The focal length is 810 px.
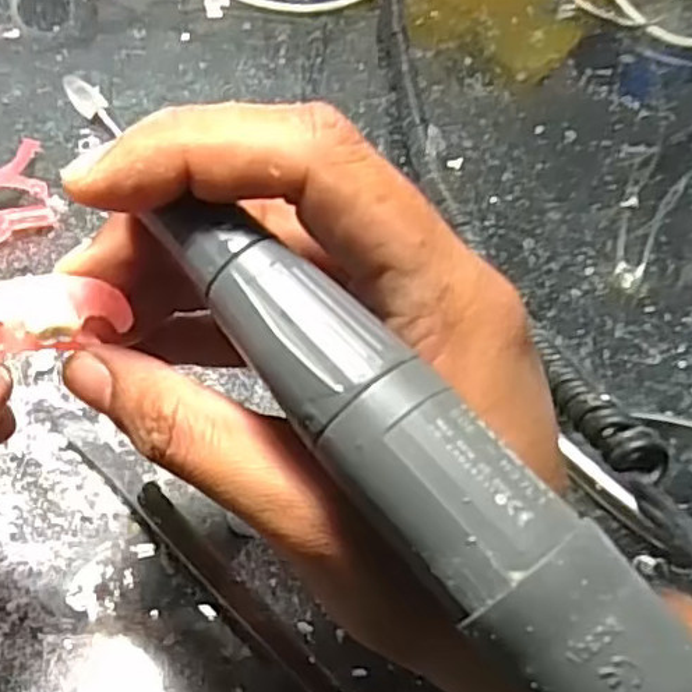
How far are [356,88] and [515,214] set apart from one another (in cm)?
10.4

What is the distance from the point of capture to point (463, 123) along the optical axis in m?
0.416

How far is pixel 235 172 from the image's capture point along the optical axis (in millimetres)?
150

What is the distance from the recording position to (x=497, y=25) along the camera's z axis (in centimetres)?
47.2

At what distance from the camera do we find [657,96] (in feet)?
1.487

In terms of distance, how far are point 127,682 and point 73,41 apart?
0.323m

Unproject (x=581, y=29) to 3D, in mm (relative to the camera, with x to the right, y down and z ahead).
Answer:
(120, -165, 481)

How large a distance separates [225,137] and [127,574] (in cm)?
15.5

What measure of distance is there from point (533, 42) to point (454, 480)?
38.5 centimetres

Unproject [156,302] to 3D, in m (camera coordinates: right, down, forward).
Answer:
(-0.043, -0.009, 0.179)

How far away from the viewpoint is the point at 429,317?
15.8 centimetres

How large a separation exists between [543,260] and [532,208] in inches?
1.23

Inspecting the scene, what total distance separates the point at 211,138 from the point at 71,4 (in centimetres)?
33.7

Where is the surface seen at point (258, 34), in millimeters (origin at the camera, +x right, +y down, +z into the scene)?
(-49, -158, 437)

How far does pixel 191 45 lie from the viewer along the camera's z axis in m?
0.423

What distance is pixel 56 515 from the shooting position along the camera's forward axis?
0.833 ft

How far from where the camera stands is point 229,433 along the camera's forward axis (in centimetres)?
16.3

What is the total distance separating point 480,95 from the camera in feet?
1.419
